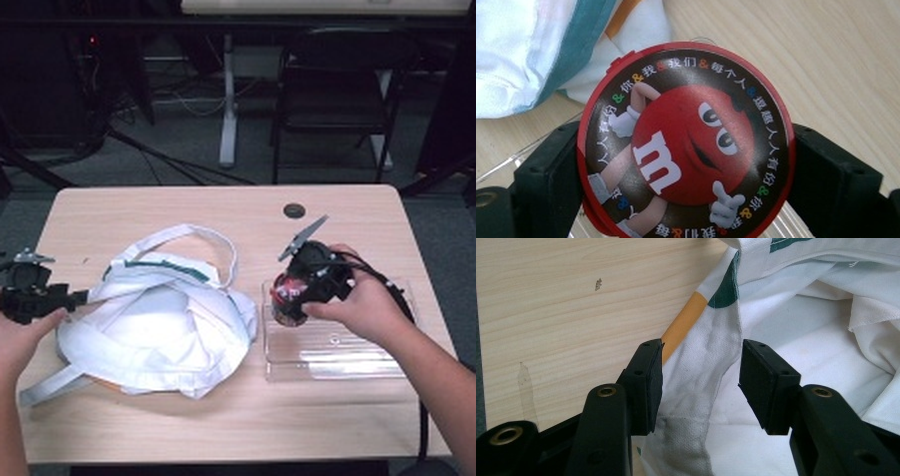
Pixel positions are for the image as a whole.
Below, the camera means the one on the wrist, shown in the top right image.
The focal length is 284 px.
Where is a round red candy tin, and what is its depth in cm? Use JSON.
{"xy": [684, 151], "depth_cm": 7.8}
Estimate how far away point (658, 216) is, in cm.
7.8
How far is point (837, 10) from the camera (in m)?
0.269
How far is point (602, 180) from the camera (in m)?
0.079
